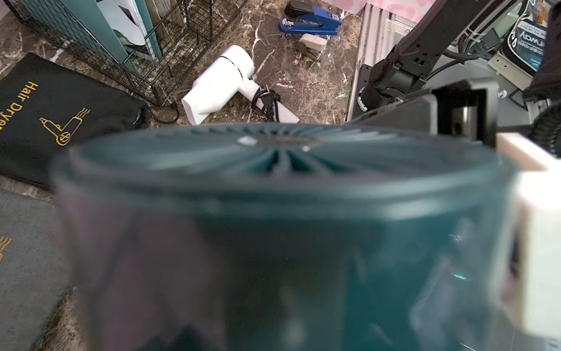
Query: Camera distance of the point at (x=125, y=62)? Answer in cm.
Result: Roughly 41.4 cm.
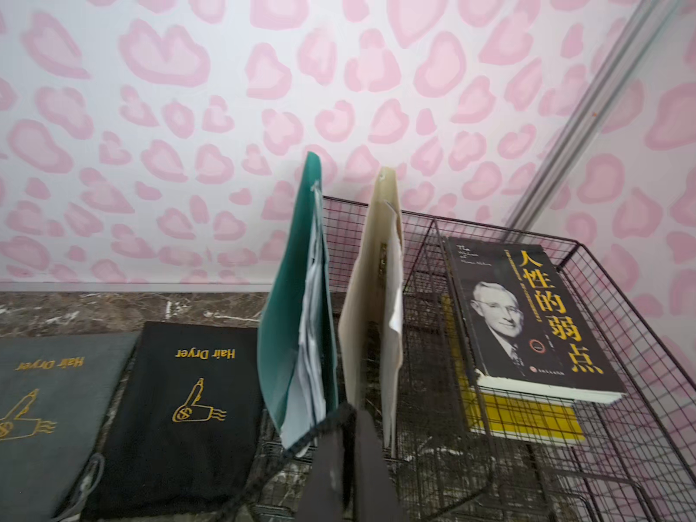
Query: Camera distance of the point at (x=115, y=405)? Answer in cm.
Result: Roughly 41.8 cm.
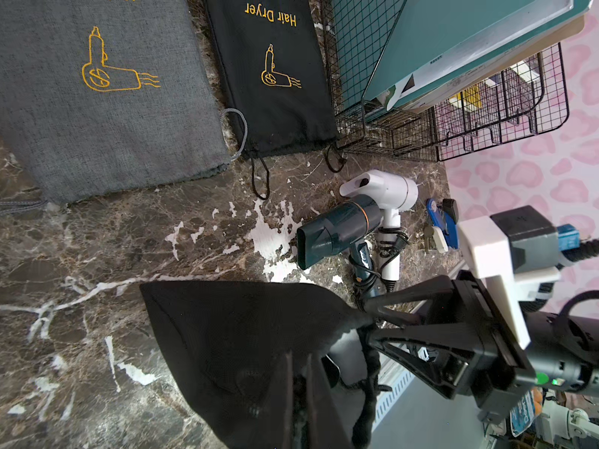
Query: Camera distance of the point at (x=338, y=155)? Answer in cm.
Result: Roughly 47.3 cm.
